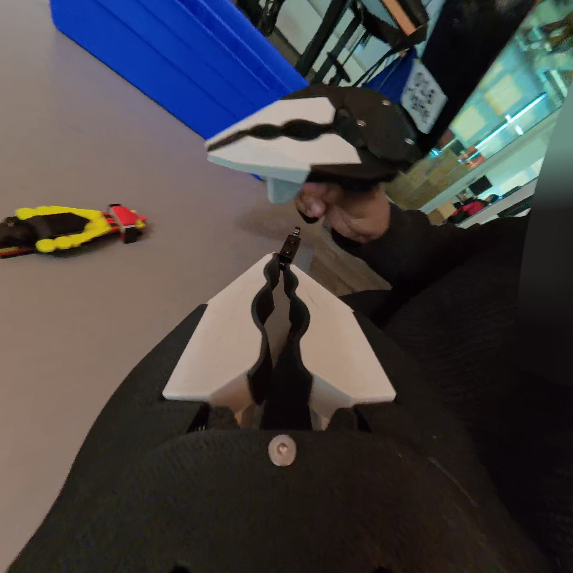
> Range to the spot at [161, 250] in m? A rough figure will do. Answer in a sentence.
The depth of the spot at [161, 250] is 0.21 m.
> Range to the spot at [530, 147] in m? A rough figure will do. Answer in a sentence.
The depth of the spot at [530, 147] is 3.12 m.
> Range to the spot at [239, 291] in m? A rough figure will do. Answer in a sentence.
The depth of the spot at [239, 291] is 0.10 m.
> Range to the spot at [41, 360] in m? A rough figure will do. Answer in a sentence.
The depth of the spot at [41, 360] is 0.13 m.
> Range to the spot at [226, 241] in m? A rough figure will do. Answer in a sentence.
The depth of the spot at [226, 241] is 0.26 m.
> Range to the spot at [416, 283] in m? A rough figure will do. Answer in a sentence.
The depth of the spot at [416, 283] is 0.32 m.
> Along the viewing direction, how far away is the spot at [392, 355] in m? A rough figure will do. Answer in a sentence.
Relative to the camera, the spot at [392, 355] sits at a depth of 0.08 m.
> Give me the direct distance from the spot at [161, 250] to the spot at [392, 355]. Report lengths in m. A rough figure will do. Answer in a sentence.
The vector from the spot at [161, 250] to the spot at [392, 355] has a length of 0.20 m.
